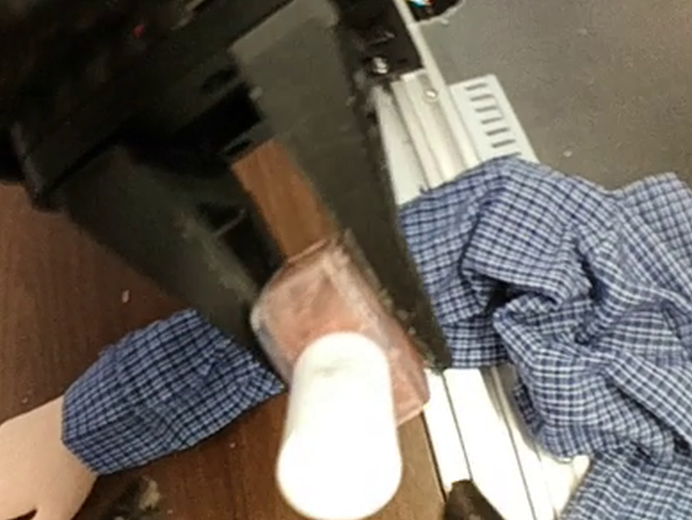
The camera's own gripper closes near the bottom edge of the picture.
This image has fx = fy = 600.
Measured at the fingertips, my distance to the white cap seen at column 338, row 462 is 3.0 centimeters.
